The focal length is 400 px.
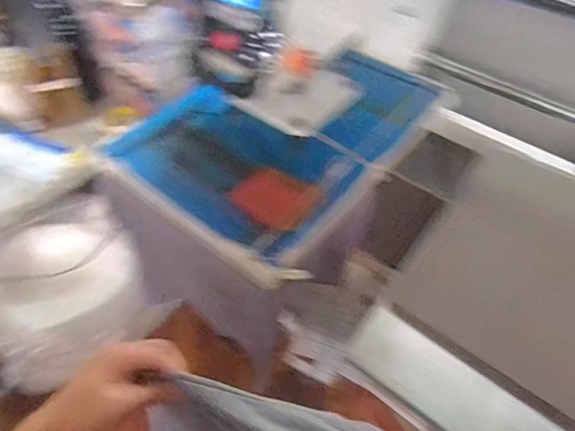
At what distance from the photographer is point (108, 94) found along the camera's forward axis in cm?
109.5

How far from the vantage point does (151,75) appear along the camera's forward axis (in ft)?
3.477

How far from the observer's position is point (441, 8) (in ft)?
3.023

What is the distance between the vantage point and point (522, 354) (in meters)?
0.755

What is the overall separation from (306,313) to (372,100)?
2.463 feet

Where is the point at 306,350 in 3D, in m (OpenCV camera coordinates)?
(0.060, 0.439, 1.314)

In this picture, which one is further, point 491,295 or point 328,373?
point 328,373

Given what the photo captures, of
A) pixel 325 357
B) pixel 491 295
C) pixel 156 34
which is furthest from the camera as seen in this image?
pixel 325 357

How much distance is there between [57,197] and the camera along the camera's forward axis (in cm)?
97.9

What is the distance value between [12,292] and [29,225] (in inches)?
7.70

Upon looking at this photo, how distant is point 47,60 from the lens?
3.280 feet

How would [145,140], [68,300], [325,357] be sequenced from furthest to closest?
[325,357] → [68,300] → [145,140]

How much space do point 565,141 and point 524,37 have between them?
23.6 cm

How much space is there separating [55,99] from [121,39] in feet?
0.848

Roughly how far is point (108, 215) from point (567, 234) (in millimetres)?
1111

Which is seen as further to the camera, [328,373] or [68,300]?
[328,373]

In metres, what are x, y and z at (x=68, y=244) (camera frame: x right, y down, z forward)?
(-0.642, 0.084, 1.153)

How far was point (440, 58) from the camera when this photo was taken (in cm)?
98.7

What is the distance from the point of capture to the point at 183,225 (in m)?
0.633

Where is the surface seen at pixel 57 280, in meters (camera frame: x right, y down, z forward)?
(-0.673, 0.192, 1.152)

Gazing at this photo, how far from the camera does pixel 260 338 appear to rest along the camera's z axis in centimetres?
133.1

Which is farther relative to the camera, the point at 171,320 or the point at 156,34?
the point at 171,320

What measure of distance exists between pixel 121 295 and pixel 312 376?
2.172ft
